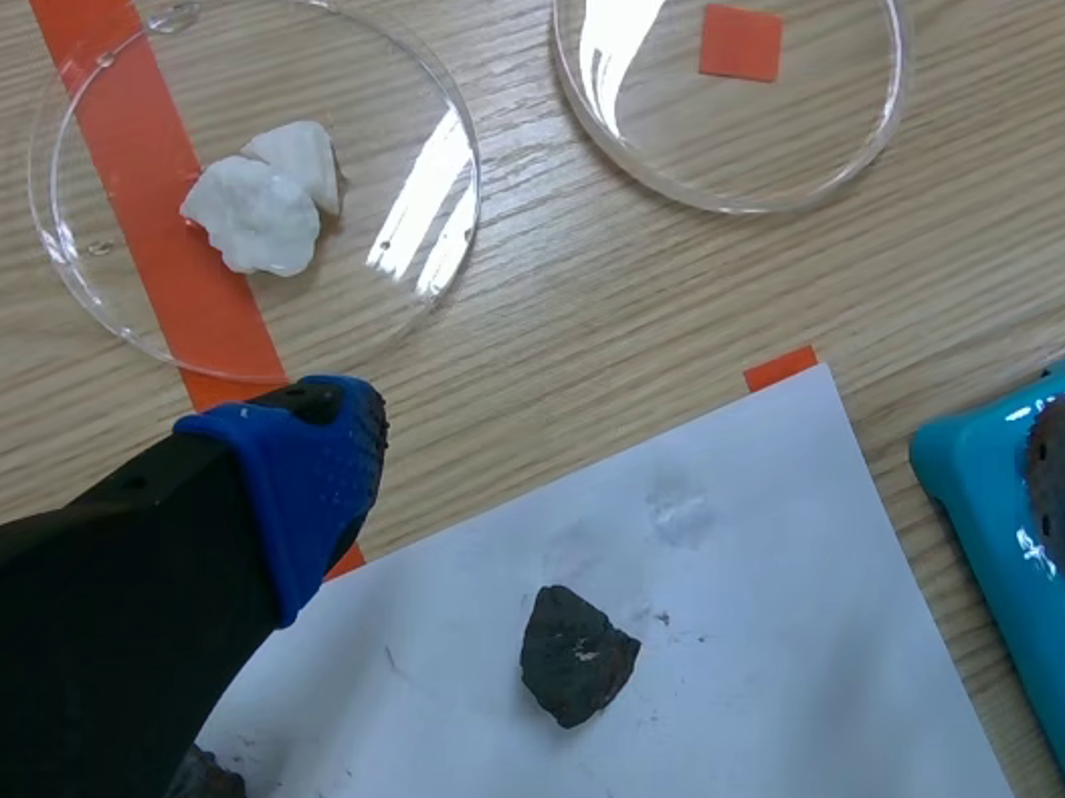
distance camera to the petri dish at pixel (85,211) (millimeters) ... 176
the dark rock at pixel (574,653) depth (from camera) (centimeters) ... 16.4
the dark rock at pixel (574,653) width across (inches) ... 1.0
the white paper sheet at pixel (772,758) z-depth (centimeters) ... 18.5
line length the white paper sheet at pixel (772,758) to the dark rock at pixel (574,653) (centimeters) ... 5.9
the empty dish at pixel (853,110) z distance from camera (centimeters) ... 21.5
